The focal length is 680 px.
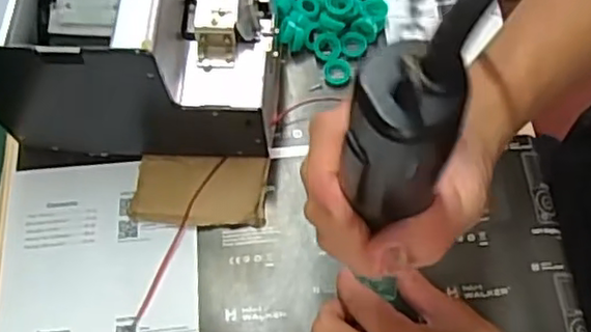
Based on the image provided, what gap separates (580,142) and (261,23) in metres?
0.292

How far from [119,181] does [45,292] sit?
0.092m

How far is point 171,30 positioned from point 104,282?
179mm

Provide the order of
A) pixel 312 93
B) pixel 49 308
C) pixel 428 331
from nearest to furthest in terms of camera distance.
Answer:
pixel 428 331, pixel 49 308, pixel 312 93

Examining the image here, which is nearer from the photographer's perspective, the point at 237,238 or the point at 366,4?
the point at 237,238

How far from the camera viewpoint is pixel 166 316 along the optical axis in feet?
1.514

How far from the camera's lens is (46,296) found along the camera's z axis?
0.470 meters

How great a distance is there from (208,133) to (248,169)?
49 millimetres

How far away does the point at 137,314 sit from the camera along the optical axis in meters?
0.464

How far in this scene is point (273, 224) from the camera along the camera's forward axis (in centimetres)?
48.8

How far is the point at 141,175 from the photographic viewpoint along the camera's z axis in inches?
19.63

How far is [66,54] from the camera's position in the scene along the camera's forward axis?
37.9cm

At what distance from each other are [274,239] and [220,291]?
2.02 inches

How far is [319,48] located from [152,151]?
0.518 ft

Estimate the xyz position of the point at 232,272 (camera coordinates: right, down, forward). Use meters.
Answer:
(-0.043, 0.072, 0.473)

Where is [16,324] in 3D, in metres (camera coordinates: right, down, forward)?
(-0.186, 0.105, 0.462)

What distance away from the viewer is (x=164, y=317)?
0.462 metres

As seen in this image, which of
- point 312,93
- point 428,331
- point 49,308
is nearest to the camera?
point 428,331

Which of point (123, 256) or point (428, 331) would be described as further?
point (123, 256)

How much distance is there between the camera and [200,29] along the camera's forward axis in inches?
16.80

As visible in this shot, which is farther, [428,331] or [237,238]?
[237,238]

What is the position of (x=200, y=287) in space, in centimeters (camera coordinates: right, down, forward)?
(-6.5, 8.2, 46.9)

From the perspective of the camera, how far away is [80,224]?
492mm
